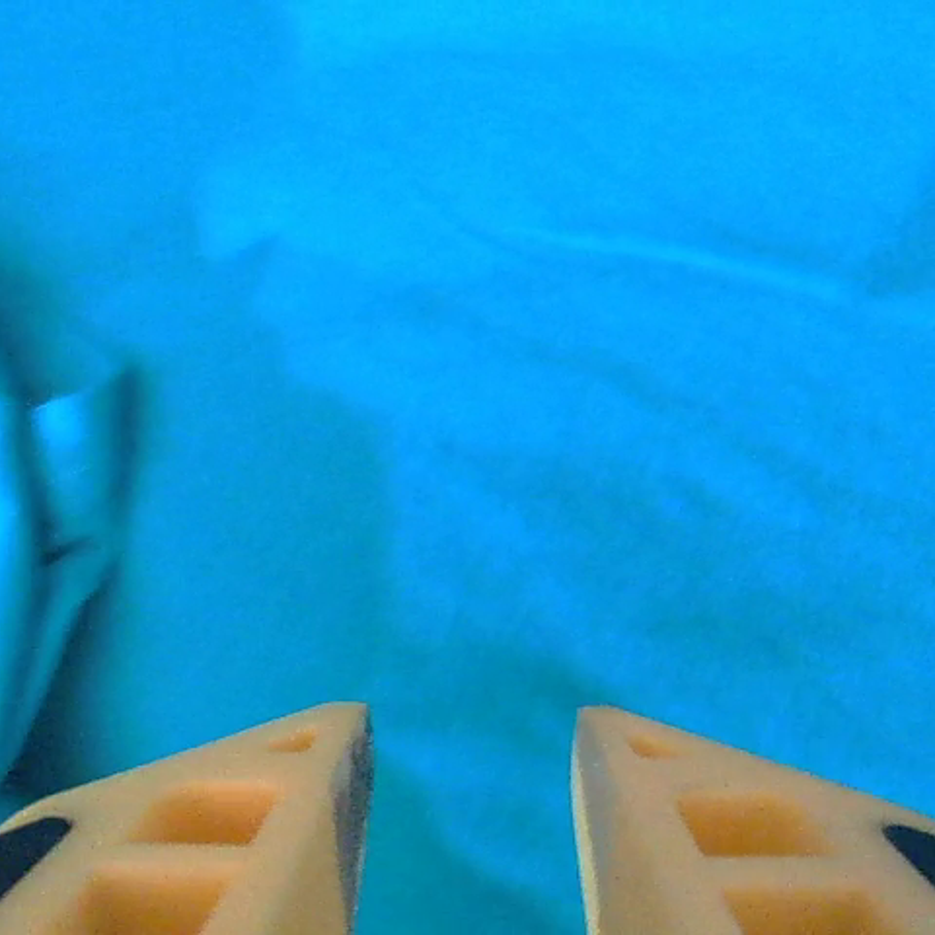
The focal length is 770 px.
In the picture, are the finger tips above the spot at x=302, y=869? yes
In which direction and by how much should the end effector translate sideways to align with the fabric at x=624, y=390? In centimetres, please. 2.4 centimetres right
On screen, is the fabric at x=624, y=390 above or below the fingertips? above
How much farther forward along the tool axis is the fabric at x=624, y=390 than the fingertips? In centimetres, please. approx. 4.8 centimetres
